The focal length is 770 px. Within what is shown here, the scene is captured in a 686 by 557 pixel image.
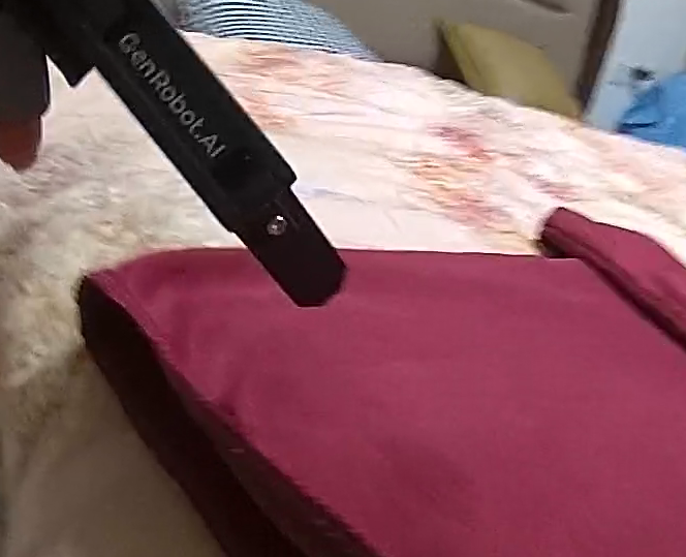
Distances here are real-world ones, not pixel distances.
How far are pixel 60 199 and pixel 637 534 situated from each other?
36.9cm

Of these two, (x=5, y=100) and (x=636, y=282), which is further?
(x=636, y=282)

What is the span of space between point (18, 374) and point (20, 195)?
19.0 centimetres

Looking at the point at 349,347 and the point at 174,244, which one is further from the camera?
the point at 174,244

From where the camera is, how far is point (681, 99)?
2.743 metres

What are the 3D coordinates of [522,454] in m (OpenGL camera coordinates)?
(0.057, -0.056, -0.236)

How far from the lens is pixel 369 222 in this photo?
43.9cm

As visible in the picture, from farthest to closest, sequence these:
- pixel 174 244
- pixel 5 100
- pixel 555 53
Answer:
1. pixel 555 53
2. pixel 174 244
3. pixel 5 100

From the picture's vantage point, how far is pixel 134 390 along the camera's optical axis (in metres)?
0.256

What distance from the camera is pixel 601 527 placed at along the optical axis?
20.7 cm

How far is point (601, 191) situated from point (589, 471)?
0.611 meters

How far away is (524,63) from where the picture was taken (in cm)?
205.4

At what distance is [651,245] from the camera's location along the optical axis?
1.801ft

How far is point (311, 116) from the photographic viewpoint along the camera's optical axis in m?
0.751

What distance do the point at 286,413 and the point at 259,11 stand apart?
1.386 meters

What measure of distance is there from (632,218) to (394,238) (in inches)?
14.52

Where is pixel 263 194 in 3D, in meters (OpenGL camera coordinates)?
(-0.020, 0.022, -0.194)

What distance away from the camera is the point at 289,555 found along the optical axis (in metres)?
0.191

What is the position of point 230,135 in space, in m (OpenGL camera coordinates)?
(-0.029, 0.036, -0.190)

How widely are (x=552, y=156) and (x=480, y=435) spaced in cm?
75.2

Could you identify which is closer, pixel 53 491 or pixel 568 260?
pixel 53 491

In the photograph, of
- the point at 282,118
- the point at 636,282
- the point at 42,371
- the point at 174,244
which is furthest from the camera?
the point at 282,118

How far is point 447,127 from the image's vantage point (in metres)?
0.900
